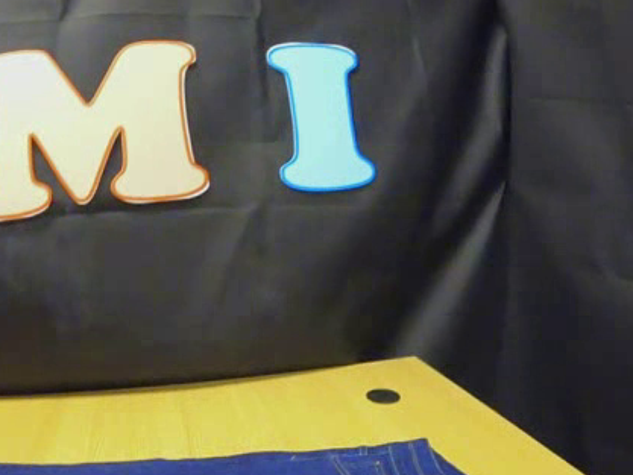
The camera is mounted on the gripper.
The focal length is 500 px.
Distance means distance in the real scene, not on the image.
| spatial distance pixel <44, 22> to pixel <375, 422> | 86.8 cm |
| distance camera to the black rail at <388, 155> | not found |
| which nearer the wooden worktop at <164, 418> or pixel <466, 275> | the wooden worktop at <164, 418> |
